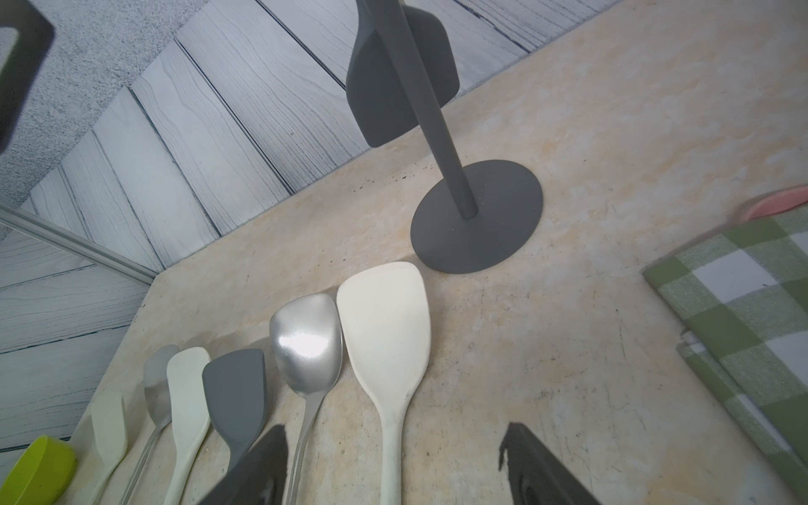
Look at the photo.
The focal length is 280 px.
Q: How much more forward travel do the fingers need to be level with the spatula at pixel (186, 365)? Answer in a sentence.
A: Along the tool axis, the spatula at pixel (186, 365) sits beyond the tool tip by 19.6 cm.
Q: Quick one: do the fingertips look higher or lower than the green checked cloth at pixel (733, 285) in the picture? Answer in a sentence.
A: In the picture, the fingertips appear lower than the green checked cloth at pixel (733, 285).
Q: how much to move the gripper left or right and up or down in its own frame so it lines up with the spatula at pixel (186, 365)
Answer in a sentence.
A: To line the gripper up with the spatula at pixel (186, 365) in its own frame, it should move 26.3 cm left and 16.6 cm down.
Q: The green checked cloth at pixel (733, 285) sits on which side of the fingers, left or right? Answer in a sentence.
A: In this image, the green checked cloth at pixel (733, 285) sits on the gripper's right.
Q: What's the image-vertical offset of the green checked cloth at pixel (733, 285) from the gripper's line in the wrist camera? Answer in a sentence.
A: The vertical component of the green checked cloth at pixel (733, 285)'s offset from the gripper axis, in the wrist image, is 0.9 cm up.
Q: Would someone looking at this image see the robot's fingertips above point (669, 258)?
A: No.
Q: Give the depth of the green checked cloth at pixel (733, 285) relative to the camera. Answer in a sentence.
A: Measured from the camera, the green checked cloth at pixel (733, 285) is 15.9 cm away.
